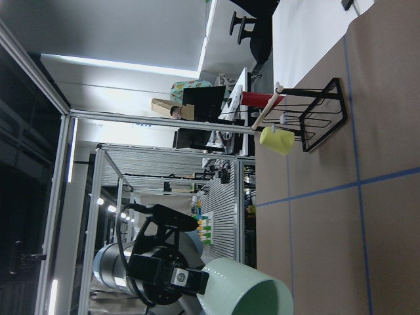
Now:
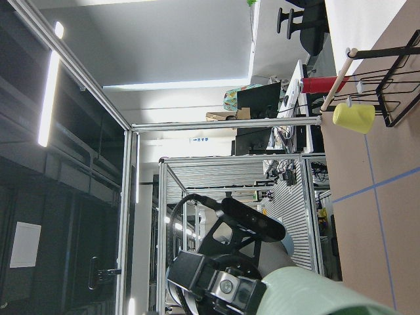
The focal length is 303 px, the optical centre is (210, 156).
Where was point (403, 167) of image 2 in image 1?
[311, 187]
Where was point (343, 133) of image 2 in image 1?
[271, 147]
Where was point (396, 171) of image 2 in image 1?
[305, 190]
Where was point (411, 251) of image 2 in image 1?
[308, 256]
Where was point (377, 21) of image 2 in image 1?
[311, 54]
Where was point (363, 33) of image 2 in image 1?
[299, 61]
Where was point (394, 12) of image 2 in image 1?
[324, 52]
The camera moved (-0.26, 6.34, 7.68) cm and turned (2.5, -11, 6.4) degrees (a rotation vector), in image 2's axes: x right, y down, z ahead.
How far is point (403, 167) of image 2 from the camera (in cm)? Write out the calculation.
Same point in image 1: (311, 187)
Lens distortion: small
With the camera's turn undone = (311, 187) rotated by (-2.5, 11, -6.4) degrees = (386, 188)
Disparity in y = 188 - 167 = 21 px
Pixels from centre = 188 - 156 = 32 px
Depth = (focal length * move down - pixels from centre * move ahead) / disparity = (303 * 6.34 - 32 * 7.68) / 21 = (1921.02 - 245.76) / 21 = 1675.26 / 21 = 79.8 cm
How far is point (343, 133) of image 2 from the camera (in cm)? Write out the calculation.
Same point in image 1: (271, 147)
Lens distortion: small
With the camera's turn undone = (271, 147) rotated by (-2.5, 11, -6.4) degrees = (334, 150)
Disparity in y = 150 - 133 = 17 px
Pixels from centre = 150 - 156 = -6 px
Depth = (focal length * move down - pixels from centre * move ahead) / disparity = (303 * 6.34 - (-6) * 7.68) / 17 = (1921.02 - (-46.08)) / 17 = 1967.1 / 17 = 115.7 cm
